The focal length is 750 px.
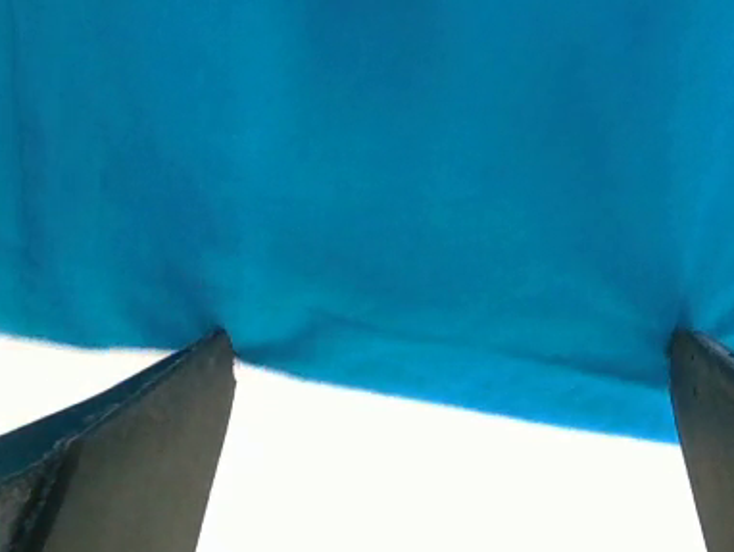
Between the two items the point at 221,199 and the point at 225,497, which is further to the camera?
the point at 225,497

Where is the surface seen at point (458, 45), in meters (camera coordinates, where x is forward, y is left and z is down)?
(0.120, -0.015, -0.037)

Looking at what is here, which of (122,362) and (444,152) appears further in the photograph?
(122,362)

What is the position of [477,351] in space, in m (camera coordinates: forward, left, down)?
(0.148, -0.022, 0.015)

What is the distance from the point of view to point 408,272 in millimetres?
142

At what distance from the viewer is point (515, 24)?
11.7 cm

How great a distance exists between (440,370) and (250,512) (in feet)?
0.209

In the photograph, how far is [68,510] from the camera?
9.3cm

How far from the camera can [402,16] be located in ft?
0.388

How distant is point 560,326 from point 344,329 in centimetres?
4.2

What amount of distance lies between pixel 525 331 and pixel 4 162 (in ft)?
0.324

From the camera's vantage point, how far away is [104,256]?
0.478 ft

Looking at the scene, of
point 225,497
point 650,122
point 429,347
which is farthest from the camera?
point 225,497

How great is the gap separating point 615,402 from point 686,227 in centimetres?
4.3

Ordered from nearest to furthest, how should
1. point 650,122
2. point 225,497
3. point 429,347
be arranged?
point 650,122 < point 429,347 < point 225,497

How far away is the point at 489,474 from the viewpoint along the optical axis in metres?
0.170

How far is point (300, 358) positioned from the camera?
0.154 meters

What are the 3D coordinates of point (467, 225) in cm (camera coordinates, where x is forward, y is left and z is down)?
(13.6, -1.9, -0.9)

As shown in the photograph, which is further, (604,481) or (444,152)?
(604,481)

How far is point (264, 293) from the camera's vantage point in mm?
147

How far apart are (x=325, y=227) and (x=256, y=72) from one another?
0.030 meters

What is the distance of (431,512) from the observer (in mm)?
178

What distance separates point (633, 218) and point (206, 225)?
0.078 metres
